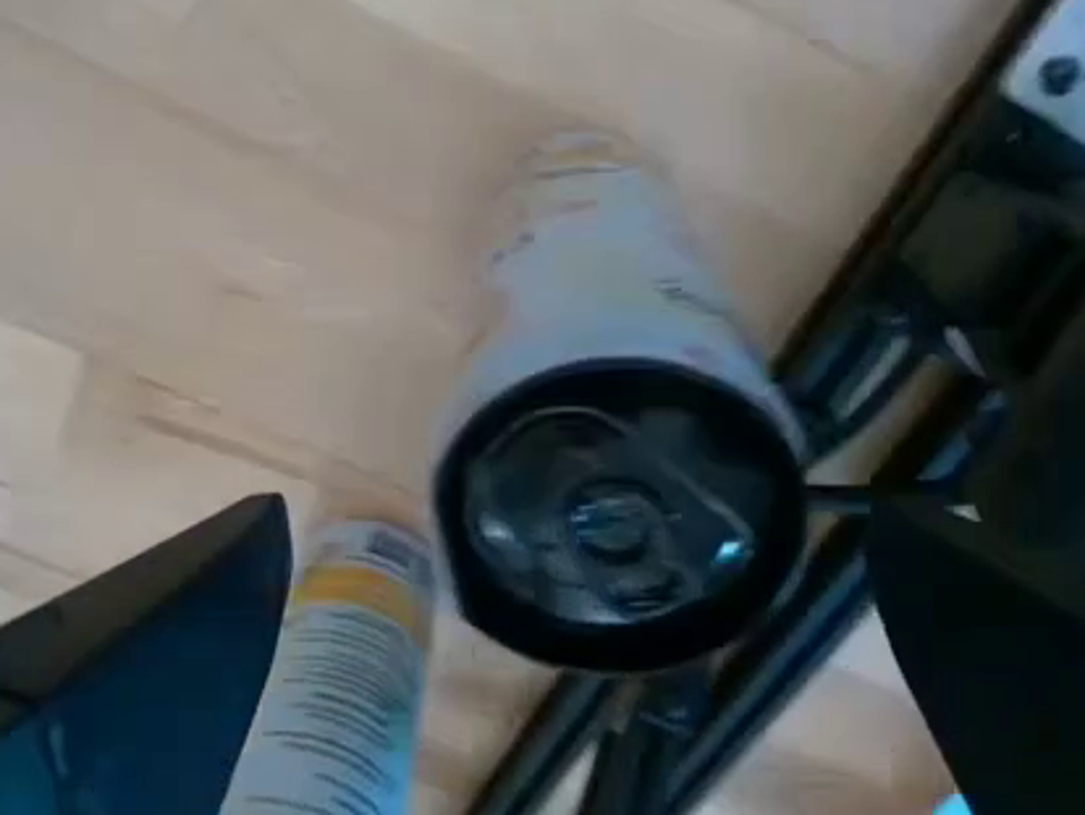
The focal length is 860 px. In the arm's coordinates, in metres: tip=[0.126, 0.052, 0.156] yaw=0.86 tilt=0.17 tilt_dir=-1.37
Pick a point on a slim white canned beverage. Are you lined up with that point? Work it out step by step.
Slim white canned beverage: pixel (609, 449)
Going straight down, the gripper lands at: (594, 500)
Error right in the image ≈ 0.001 m
Error up in the image ≈ 0.008 m
Image right, in the arm's axes = (cos(yaw), sin(yaw)) = (cos(0.86), sin(0.86)) = (0.652, 0.758)
Image up, in the arm's axes = (-sin(yaw), cos(yaw)) = (-0.758, 0.652)
Move = error right × image right + error up × image up = 0.001 × (0.652, 0.758) + 0.008 × (-0.758, 0.652) = (-0.005, 0.006) m
Goal = tip + move = (0.126, 0.052) + (-0.005, 0.006) = (0.121, 0.058) m
Distance to move = √((-0.005)² + 0.006²) = 0.008 m
Lined up (within 0.02 m)? 0.008 < 0.02, so yes
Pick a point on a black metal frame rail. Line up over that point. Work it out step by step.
Black metal frame rail: pixel (779, 656)
Going straight down, the gripper lands at: (594, 500)
Error right in the image ≈ 0.070 m
Error up in the image ≈ -0.158 m
Image right, in the arm's axes = (cos(yaw), sin(yaw)) = (cos(0.86), sin(0.86)) = (0.652, 0.758)
Image up, in the arm's axes = (-sin(yaw), cos(yaw)) = (-0.758, 0.652)
Move = error right × image right + error up × image up = 0.070 × (0.652, 0.758) + (-0.158) × (-0.758, 0.652) = (0.165, -0.050) m
Goal = tip + move = (0.126, 0.052) + (0.165, -0.050) = (0.291, 0.002) m
Distance to move = √(0.165² + (-0.050)²) = 0.172 m
Lined up before moving (within 0.02 m)? 0.172 ≥ 0.02, so no
